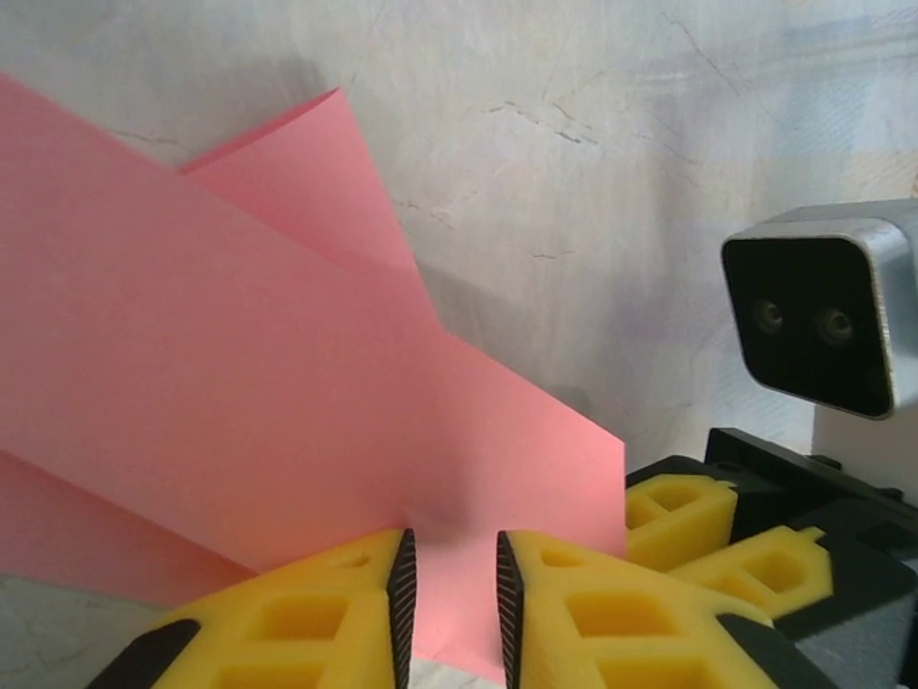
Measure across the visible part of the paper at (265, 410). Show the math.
Real size ≈ 4.2 cm
Endpoints: (201, 544), (335, 266)
Size in pixels = √((335 − 201)² + (544 − 266)²) = 309 px
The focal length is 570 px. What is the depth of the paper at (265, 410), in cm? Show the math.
Depth = focal length × real size ÷ size in pixels = 570 × 4.2 ÷ 309 = 7.7 cm
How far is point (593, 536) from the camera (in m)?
0.12
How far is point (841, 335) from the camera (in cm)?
12.1
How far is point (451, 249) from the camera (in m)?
0.11
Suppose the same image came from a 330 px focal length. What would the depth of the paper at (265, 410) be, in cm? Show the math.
Depth = focal length × real size ÷ size in pixels = 330 × 4.2 ÷ 309 = 4.5 cm
